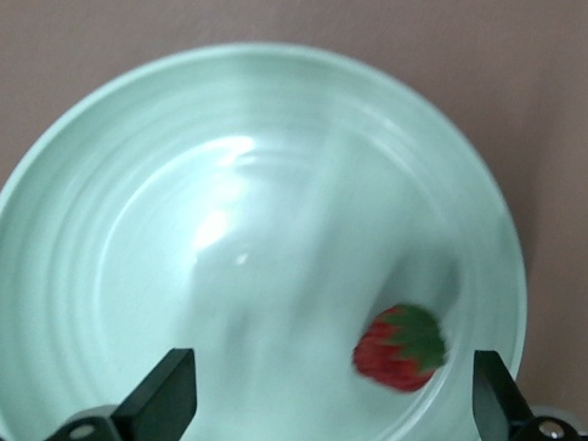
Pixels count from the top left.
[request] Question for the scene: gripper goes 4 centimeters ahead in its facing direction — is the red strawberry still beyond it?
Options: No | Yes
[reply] No
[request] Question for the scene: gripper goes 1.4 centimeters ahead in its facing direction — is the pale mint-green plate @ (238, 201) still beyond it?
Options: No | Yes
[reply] Yes
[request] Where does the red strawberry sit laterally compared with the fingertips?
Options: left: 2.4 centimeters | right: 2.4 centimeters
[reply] right: 2.4 centimeters
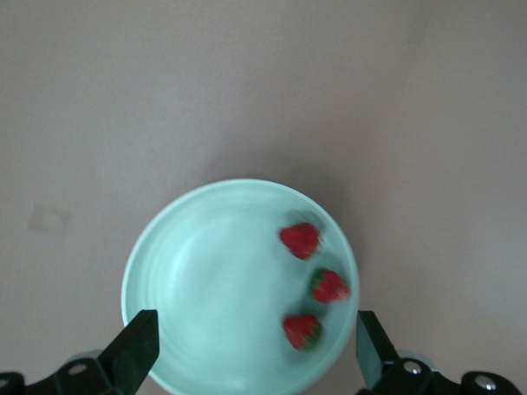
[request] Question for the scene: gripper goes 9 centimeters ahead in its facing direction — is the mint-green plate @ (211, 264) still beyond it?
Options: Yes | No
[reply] Yes
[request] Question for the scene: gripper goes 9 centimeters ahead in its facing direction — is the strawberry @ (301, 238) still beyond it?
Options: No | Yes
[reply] Yes
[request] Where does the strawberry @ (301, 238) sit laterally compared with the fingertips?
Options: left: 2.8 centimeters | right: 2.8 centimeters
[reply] right: 2.8 centimeters
